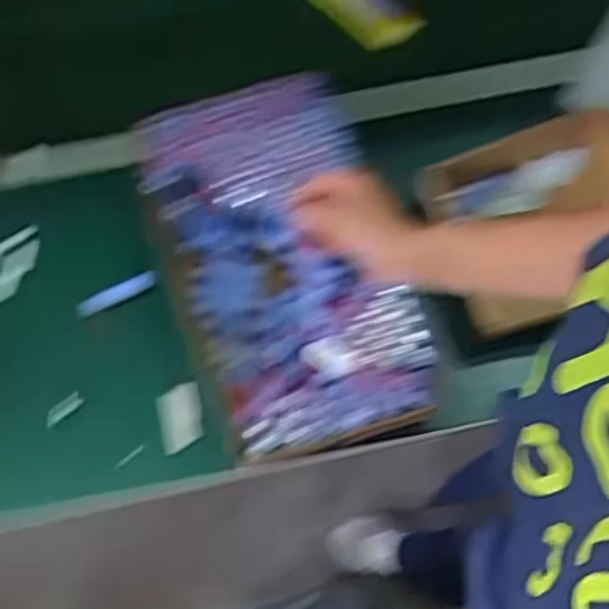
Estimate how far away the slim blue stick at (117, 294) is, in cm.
86.4
